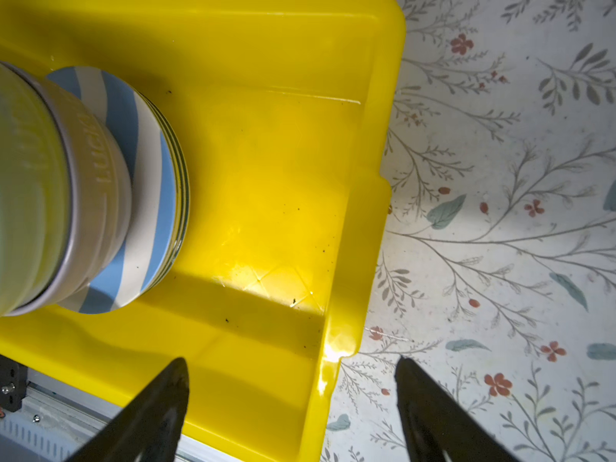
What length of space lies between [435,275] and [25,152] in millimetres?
272

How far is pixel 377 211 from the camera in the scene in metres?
0.129

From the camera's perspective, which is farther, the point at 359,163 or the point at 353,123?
the point at 353,123

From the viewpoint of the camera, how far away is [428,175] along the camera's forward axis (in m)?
0.213

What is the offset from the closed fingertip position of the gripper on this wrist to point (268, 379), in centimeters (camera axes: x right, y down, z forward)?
(-2.5, 6.0, 10.8)

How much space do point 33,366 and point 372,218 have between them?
0.837 ft

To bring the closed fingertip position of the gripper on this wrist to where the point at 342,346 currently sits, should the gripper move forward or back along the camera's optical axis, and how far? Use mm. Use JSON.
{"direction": "forward", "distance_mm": 42}

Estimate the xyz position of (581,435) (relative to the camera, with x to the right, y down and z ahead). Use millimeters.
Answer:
(206, 144, 211)

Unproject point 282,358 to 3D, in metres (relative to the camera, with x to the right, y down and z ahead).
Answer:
(-0.024, 0.105, 0.231)

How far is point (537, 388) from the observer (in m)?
0.213

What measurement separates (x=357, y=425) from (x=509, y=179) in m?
0.232

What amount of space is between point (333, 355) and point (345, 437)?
0.161 meters

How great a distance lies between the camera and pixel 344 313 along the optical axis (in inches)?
5.34

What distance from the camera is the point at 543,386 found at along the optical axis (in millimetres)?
212

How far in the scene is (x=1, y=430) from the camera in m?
0.333

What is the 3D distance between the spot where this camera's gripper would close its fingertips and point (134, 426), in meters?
0.049

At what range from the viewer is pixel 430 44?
20.3cm

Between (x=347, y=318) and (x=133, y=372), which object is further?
(x=133, y=372)

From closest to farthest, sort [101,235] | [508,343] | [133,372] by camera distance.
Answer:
[101,235] → [133,372] → [508,343]

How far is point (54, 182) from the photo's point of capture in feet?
0.431

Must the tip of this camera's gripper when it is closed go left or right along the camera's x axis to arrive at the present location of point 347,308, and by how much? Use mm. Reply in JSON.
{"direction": "right", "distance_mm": 26}

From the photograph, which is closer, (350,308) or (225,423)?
(350,308)

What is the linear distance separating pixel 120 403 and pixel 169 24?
0.738 ft

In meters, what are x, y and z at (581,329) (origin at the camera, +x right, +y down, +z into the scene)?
(0.201, 0.068, 0.204)

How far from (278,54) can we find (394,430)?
296 millimetres

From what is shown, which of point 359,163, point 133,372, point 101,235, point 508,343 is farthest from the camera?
point 508,343

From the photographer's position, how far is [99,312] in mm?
221
